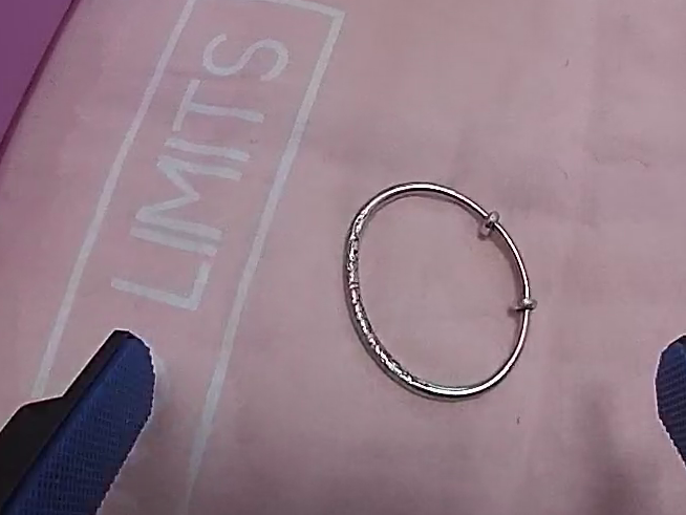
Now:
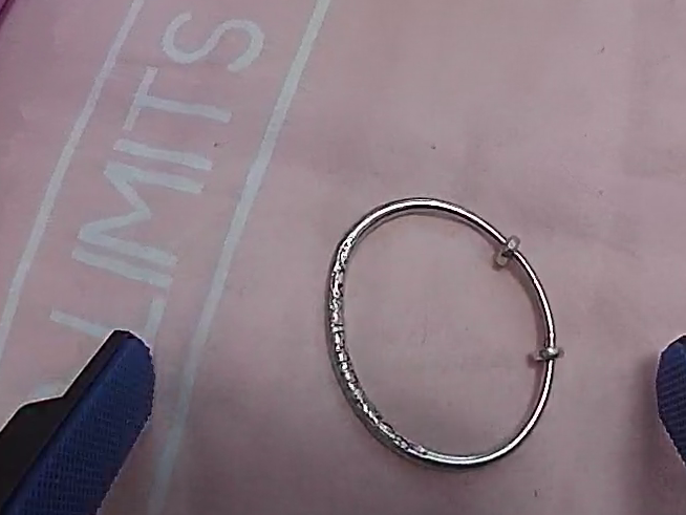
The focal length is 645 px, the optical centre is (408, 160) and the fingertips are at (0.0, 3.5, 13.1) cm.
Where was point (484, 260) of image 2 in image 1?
[471, 231]
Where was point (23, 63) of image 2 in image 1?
[80, 75]
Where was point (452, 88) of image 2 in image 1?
[444, 94]
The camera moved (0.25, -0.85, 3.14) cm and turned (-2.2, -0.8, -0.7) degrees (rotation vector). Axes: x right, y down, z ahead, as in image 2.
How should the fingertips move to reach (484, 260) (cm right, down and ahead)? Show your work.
In image 1: (471, 231)
Lens distortion: small
Without the rotation = (471, 231) rotated by (2.2, 0.8, 0.7) degrees = (479, 207)
Disparity in y = 207 - 260 = -53 px
Pixels from centre = 207 - 160 = 47 px
Depth = (focal length * move down - pixels from centre * move ahead) / disparity = (645 * (-0.85) - 47 * 3.14) / (-53) = (-548.25 - 147.58) / (-53) = -695.83 / (-53) = 13.1 cm
Right of the camera = (x - centre x) * depth / focal length = (484 - 408) * 13.1 / 645 = 1.5 cm
Down from the camera = (y - centre y) * depth / focal length = (260 - 160) * 13.1 / 645 = 2.0 cm
Offset = (right, down, depth) - fingertips = (1.5, 2.0, 13.1) - (0.0, 3.5, 13.1) = (1.5, -1.5, 0.0) cm
Between the fingers? maybe
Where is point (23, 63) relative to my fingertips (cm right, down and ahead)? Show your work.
In image 1: (80, 75)
Lens distortion: too large to triangulate
Estimated depth ≈ 13.7 cm
Right of the camera ≈ -9.5 cm
Down from the camera ≈ -2.4 cm
Offset = (right, down, depth) - fingertips = (-9.5, -2.4, 13.7) - (0.0, 3.5, 13.1) = (-9.5, -5.9, 0.6) cm
Between the fingers? no
